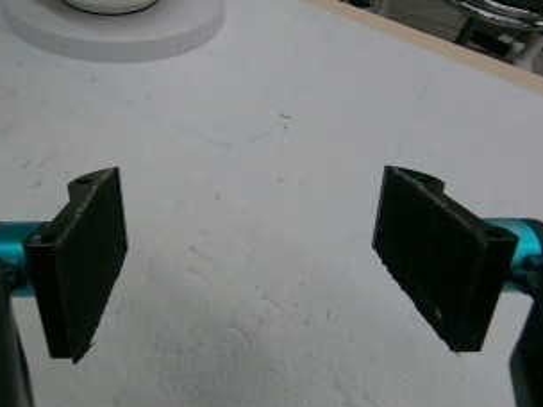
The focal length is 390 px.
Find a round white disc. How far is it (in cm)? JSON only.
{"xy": [109, 31], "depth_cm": 25.3}
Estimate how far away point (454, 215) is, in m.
0.083
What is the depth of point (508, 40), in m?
1.614
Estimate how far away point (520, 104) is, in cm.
27.1
